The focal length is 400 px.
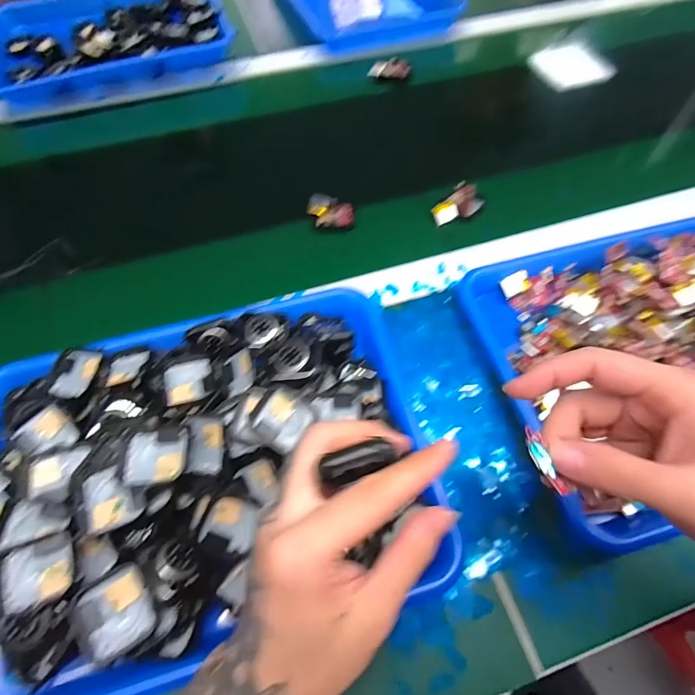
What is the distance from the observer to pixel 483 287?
14.65 inches

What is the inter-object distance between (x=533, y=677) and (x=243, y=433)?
249 mm

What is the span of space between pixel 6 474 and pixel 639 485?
38.5cm

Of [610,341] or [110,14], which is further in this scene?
[110,14]

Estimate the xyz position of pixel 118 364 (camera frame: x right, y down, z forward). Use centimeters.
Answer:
(-18.2, 1.4, 32.0)

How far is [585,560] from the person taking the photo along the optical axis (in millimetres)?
287

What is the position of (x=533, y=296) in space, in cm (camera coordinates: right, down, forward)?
(17.8, -4.9, 38.3)

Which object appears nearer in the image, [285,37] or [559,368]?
[559,368]

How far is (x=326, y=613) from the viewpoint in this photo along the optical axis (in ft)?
0.53

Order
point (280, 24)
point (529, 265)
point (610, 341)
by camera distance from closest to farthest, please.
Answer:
point (610, 341) → point (529, 265) → point (280, 24)

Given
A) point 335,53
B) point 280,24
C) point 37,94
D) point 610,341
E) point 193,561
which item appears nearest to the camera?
point 193,561

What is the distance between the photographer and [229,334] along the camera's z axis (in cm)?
34.3

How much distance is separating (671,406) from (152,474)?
286 millimetres

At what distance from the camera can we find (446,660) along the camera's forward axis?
261mm

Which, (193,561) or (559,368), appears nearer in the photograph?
(559,368)

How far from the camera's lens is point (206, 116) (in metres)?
0.64

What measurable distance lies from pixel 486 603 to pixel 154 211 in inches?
47.31

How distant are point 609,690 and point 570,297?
3.162 ft

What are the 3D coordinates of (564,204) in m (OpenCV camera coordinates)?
(0.791, -0.524, 1.459)

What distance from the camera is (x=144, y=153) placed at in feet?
3.34

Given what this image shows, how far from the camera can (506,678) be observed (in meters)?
0.26

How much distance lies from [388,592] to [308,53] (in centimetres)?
69.2

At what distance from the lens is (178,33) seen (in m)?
0.57
